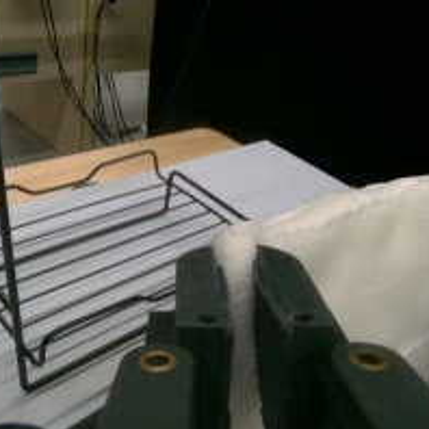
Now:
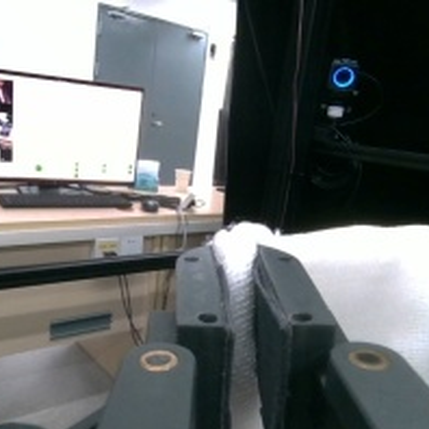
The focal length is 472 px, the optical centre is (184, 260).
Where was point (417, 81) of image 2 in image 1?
out of view
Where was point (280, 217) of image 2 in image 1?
out of view
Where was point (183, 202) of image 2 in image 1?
out of view
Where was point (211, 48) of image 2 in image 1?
out of view
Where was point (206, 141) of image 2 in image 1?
out of view
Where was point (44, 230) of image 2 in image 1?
out of view
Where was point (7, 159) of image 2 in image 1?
out of view
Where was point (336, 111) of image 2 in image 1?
out of view
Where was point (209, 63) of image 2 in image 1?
out of view
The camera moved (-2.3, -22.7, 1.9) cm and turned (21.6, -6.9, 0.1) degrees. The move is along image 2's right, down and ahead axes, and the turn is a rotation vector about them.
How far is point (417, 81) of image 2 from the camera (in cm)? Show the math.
Match in image 1: out of view, so can't triangulate
Depth ≈ 115.2 cm
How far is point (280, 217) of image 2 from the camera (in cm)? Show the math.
Match in image 1: out of view, so can't triangulate
Depth ≈ 138.0 cm
